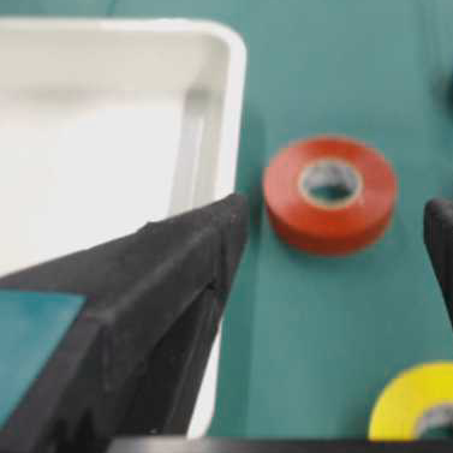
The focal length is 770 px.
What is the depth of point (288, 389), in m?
0.363
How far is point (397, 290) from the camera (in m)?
0.404
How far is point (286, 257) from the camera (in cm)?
41.6
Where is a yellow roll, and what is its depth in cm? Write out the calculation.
Pixel: (429, 397)
Opposite edges: (421, 364), (425, 431)
Size in the image = sqrt((425 - 421)**2 + (431 - 364)**2) = 67 px
Real size ~ 3.0 cm
Depth = focal length * real size / size in the image = 770 * 3.0 / 67 = 34.5 cm
